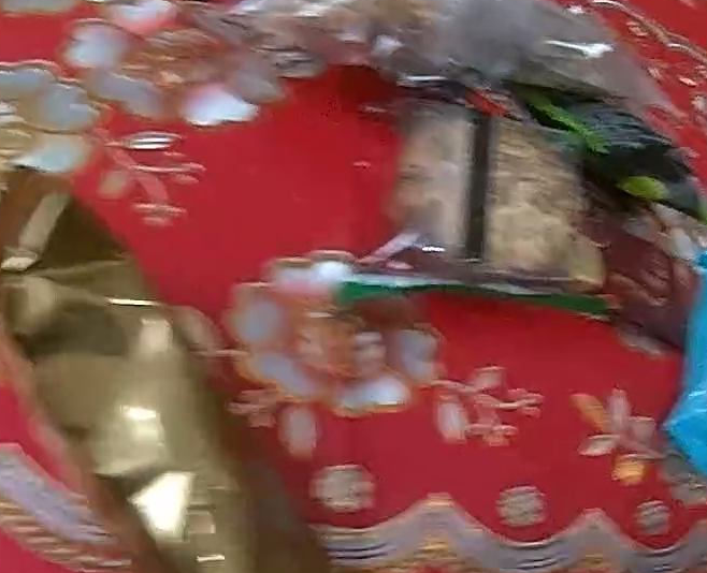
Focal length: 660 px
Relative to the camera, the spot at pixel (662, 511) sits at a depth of 177 mm.
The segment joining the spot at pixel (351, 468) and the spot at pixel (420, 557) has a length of 26 mm.
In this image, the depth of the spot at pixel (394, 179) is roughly 165 mm.
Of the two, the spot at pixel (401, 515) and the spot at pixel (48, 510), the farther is the spot at pixel (401, 515).
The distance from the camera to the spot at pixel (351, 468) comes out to 145 mm.
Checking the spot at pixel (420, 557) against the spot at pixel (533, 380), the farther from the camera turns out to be the spot at pixel (533, 380).
